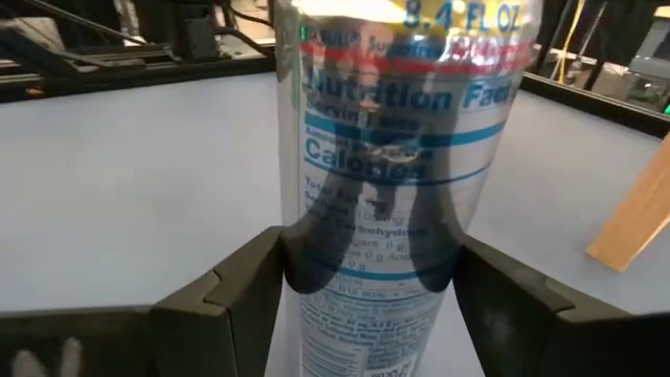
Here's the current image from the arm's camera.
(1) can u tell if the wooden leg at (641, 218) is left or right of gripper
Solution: right
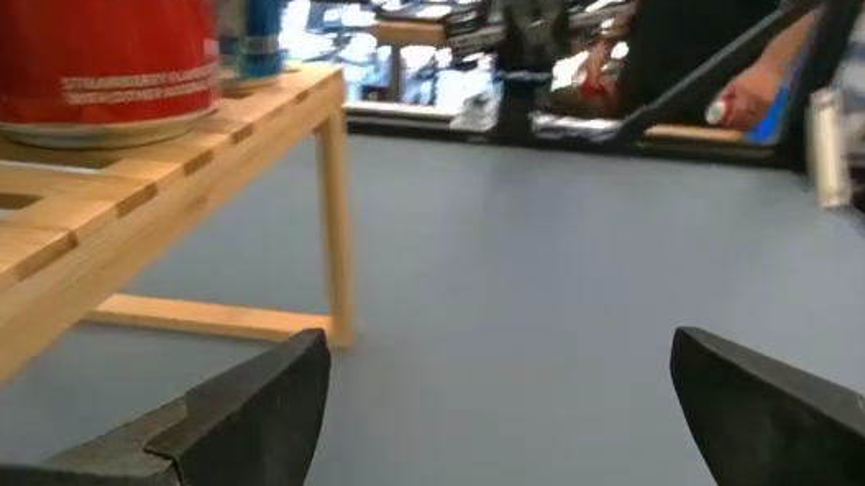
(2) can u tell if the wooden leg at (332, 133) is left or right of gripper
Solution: left
